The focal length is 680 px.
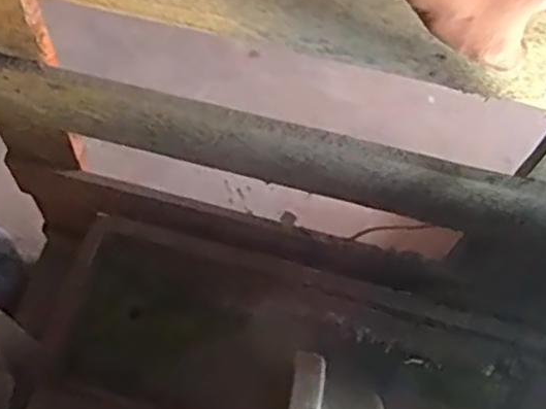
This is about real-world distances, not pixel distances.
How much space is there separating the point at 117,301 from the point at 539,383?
41.6 centimetres

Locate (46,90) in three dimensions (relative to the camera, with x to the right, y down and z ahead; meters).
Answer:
(-0.223, -0.113, 0.651)

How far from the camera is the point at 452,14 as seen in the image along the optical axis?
0.382 meters

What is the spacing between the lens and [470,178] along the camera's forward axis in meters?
0.609

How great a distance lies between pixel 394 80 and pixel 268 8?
0.995m

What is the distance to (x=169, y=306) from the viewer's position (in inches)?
28.94

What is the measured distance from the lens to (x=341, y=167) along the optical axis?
2.101 feet

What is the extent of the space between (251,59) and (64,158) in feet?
2.412

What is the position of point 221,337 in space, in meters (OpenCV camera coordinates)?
(-0.055, 0.134, 0.722)

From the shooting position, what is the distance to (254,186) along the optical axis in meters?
1.323

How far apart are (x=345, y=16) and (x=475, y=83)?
108 mm

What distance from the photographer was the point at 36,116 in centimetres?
70.8

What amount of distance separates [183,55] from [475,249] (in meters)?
0.813

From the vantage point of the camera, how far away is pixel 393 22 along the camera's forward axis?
45.0 centimetres

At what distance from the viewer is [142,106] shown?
2.062ft

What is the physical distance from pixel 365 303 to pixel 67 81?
0.365 meters

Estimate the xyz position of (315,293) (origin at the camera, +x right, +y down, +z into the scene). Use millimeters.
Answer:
(41, 87, 709)

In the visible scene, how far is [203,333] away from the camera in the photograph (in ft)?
2.379
